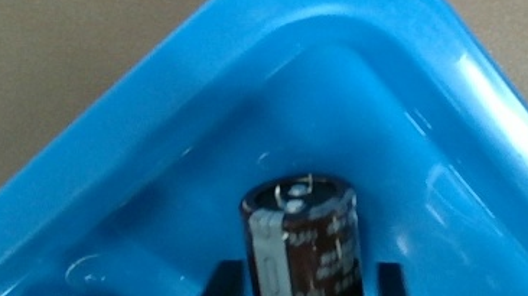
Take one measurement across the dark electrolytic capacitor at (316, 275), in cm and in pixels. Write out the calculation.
Actual size ≈ 2.8 cm
Opposite edges: (253, 285), (359, 270)
Size in the image = √((359 − 253)² + (285 − 270)²) = 107 px
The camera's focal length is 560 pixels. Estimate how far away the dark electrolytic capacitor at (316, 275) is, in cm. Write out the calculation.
Depth = focal length × actual size / size in the image = 560 × 2.8 / 107 = 14.7 cm
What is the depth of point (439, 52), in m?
0.121
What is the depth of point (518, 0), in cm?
15.1
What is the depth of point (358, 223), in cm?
16.3
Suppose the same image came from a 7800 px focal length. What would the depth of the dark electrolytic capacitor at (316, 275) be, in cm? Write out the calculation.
Depth = focal length × actual size / size in the image = 7800 × 2.8 / 107 = 204.1 cm
